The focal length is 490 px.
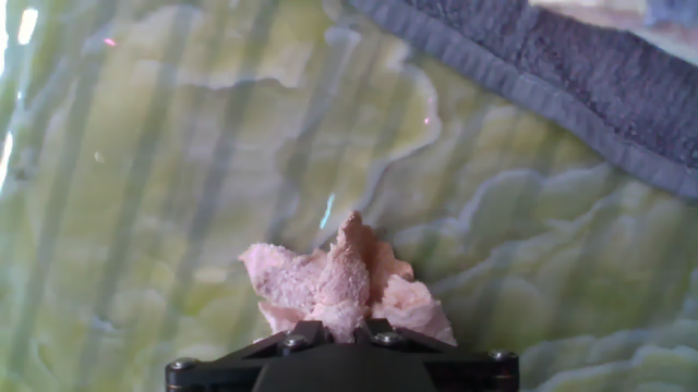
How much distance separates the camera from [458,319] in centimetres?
26.6

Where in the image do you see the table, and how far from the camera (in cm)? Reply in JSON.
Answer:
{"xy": [164, 173], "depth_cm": 26.6}

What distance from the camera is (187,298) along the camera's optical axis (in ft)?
0.902

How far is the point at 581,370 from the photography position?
264 millimetres

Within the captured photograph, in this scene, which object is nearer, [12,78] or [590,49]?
[590,49]

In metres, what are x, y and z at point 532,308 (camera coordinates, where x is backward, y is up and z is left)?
(-0.262, -0.062, -0.096)

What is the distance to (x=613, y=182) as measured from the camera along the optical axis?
252mm

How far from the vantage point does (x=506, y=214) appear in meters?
0.257

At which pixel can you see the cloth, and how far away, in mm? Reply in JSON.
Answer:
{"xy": [341, 280], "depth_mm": 189}

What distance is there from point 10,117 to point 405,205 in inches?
8.59

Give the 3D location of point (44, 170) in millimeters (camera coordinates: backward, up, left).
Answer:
(-270, 12, 168)

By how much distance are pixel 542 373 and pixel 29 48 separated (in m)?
0.324

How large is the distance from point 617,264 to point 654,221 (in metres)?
0.029

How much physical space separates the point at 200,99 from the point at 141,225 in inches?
3.02

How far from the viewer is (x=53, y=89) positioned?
0.264 m

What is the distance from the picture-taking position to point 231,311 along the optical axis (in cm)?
27.4

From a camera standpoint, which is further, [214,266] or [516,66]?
[214,266]

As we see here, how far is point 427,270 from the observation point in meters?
0.264
